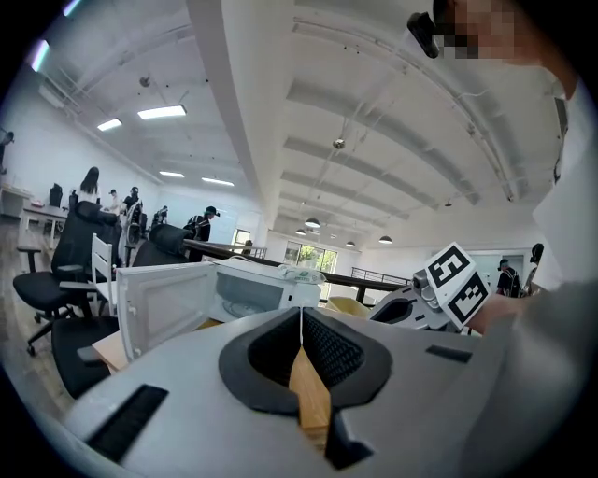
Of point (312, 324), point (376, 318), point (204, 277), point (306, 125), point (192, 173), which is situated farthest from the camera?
point (192, 173)

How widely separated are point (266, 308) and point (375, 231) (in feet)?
21.903

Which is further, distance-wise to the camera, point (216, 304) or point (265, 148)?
point (265, 148)

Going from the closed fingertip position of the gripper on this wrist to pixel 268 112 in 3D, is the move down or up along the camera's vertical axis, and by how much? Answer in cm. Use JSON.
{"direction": "up", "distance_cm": 176.8}

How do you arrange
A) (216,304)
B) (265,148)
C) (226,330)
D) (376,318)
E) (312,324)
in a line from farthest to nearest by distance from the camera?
(265,148), (216,304), (376,318), (312,324), (226,330)

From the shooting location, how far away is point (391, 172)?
3.183 metres

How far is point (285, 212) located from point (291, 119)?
388.7 cm

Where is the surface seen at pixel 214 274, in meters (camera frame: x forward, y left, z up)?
(0.499, 0.338, -0.141)

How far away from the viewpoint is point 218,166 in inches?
165.52

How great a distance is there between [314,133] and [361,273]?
563.1cm

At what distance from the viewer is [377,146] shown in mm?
2505

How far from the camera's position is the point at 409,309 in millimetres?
167

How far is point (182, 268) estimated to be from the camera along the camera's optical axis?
12.72 inches

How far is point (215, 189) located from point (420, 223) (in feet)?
27.121

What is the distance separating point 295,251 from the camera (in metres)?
5.768

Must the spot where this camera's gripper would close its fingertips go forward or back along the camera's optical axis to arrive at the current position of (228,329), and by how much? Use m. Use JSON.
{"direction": "back", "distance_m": 0.041}

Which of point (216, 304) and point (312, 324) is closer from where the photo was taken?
point (312, 324)

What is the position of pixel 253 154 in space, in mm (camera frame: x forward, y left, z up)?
(1648, 612, 1106)

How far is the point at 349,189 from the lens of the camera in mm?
4401

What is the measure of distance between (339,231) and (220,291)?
6.052 m

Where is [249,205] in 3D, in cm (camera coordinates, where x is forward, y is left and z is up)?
(499.8, 190.1, 121.1)

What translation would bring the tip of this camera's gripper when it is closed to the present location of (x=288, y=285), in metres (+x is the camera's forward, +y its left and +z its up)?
(0.425, 0.055, -0.130)

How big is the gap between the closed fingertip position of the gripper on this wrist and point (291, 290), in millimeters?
455

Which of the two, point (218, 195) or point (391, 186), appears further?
point (218, 195)

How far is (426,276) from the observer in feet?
0.520

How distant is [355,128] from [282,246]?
15.331 ft

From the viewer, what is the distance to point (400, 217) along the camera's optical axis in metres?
4.886
